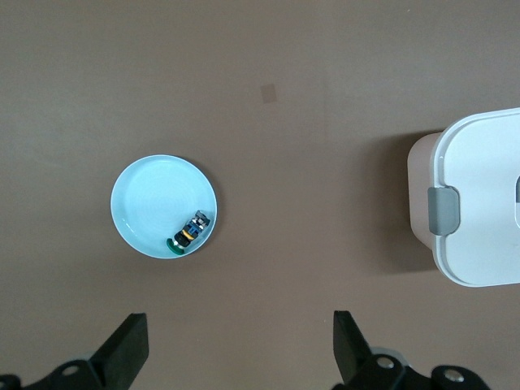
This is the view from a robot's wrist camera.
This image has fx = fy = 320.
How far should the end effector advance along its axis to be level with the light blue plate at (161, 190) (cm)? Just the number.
39.7

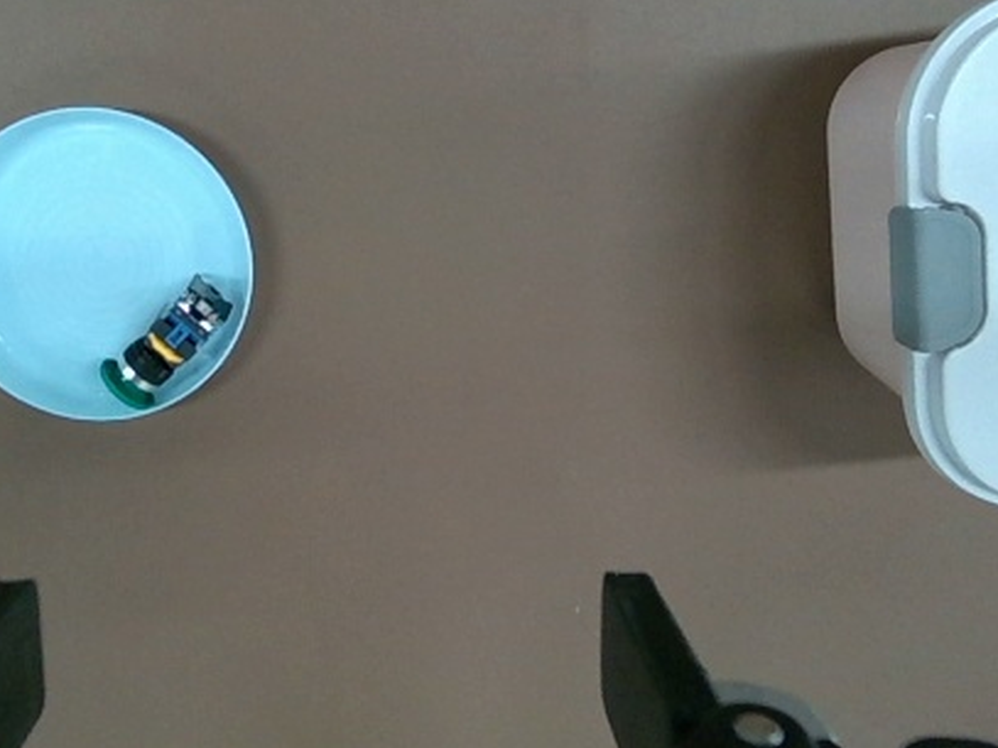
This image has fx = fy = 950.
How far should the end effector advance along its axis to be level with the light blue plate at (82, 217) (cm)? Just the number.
39.8

